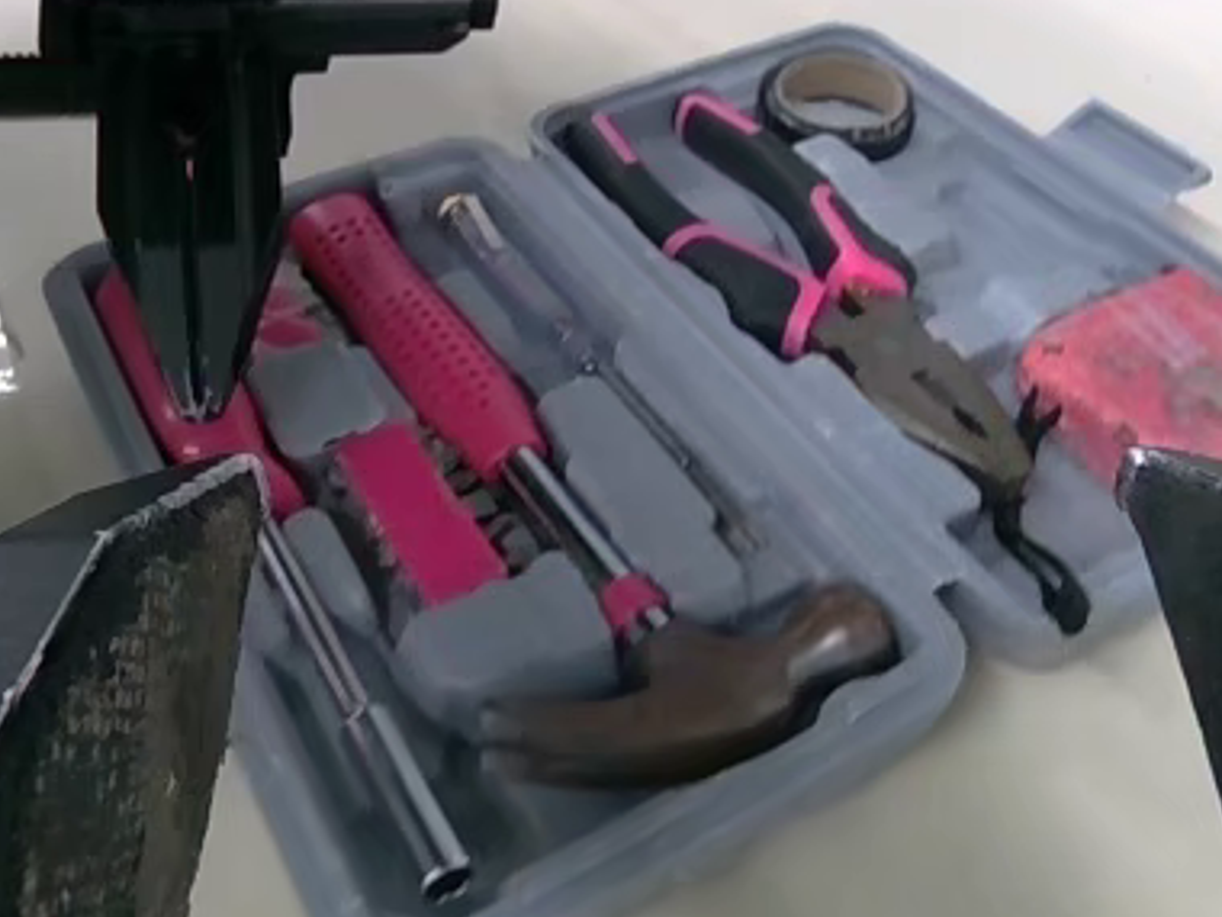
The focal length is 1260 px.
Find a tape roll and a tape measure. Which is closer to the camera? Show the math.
Tape roll: at (840, 98), depth ~ 35.8 cm
Tape measure: at (1168, 374), depth ~ 26.6 cm
Comparison: 26.6 < 35.8
Answer: tape measure
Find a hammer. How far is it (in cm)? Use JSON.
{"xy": [686, 690], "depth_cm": 21.5}
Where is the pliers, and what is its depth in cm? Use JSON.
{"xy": [815, 275], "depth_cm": 30.1}
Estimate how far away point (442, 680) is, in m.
0.221
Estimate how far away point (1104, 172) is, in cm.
31.8
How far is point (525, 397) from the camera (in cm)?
27.3
